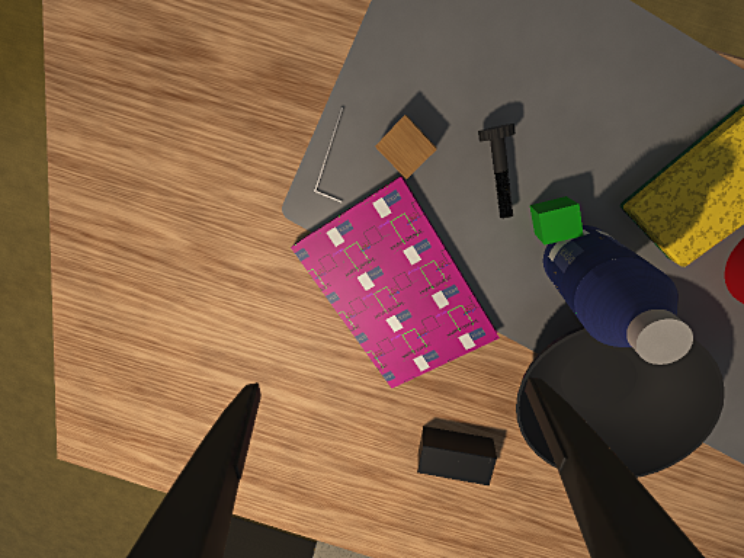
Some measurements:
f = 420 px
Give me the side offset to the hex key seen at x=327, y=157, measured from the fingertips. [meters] 0.040 left
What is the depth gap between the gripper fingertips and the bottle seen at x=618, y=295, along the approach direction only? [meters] 0.117
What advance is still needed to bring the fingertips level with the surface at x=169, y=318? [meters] 0.274
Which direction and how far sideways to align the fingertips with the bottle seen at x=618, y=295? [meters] 0.153 right
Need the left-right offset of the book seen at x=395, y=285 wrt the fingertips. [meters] 0.022 right
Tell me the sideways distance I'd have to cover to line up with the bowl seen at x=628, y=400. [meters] 0.258 right
